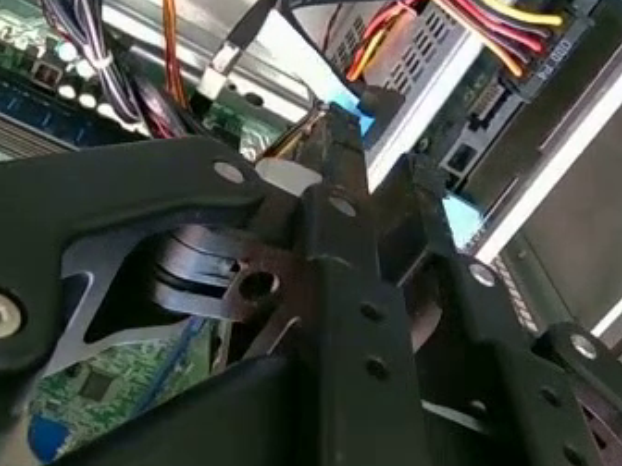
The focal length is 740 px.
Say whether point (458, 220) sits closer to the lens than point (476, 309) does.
No
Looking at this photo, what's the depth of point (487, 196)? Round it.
8 inches
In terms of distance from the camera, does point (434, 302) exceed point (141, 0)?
No
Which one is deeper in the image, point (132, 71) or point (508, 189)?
Point (132, 71)
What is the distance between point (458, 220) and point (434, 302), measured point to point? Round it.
3 inches
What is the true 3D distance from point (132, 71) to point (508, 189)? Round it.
6 inches
